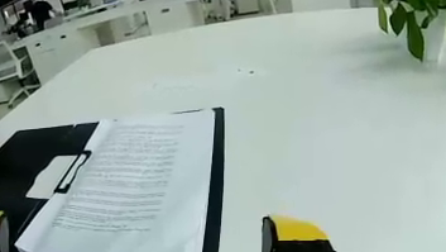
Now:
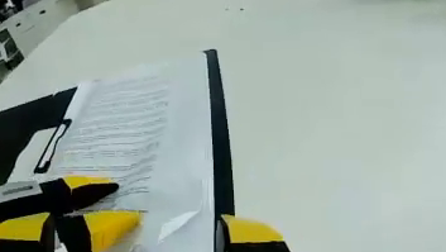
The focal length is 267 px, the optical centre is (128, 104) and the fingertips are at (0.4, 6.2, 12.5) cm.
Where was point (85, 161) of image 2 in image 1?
[101, 187]
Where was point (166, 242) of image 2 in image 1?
out of view
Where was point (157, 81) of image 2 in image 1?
[169, 130]
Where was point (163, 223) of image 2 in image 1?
[163, 243]
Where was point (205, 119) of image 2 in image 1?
[206, 167]
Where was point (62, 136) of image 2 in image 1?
[83, 164]
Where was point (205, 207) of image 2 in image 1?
[197, 233]
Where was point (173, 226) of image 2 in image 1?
[171, 247]
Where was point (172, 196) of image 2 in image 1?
[173, 223]
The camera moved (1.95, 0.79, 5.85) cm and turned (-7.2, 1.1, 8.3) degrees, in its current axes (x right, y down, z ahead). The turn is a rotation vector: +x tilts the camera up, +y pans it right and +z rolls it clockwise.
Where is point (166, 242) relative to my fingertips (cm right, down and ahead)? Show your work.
In image 1: out of view, so can't triangulate
Depth ~ 17.1 cm
Right of the camera ~ 2.7 cm
Down from the camera ~ 9.8 cm
Offset = (right, down, depth) - fingertips = (2.7, 9.8, 17.1) - (0.4, 6.2, 12.5) = (2.3, 3.6, 4.6) cm
Is that point where the fingertips would close? no
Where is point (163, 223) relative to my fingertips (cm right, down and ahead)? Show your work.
In image 1: (163, 243)
Lens distortion: too large to triangulate
Depth ~ 18.5 cm
Right of the camera ~ 2.6 cm
Down from the camera ~ 8.9 cm
Offset = (right, down, depth) - fingertips = (2.6, 8.9, 18.5) - (0.4, 6.2, 12.5) = (2.2, 2.7, 6.0) cm
Is that point where the fingertips would close? no
